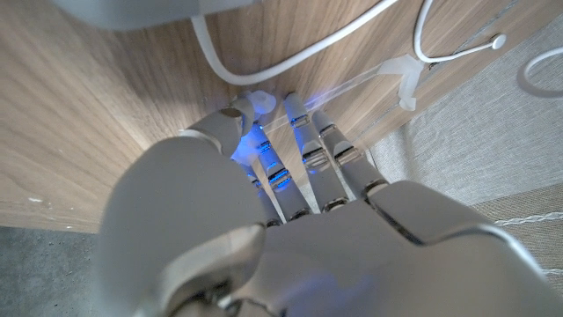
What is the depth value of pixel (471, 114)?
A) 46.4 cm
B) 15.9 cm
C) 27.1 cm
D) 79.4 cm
A)
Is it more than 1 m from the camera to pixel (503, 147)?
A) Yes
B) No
B)
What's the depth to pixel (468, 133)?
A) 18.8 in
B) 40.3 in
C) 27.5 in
A)
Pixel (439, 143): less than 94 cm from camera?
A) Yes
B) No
A)
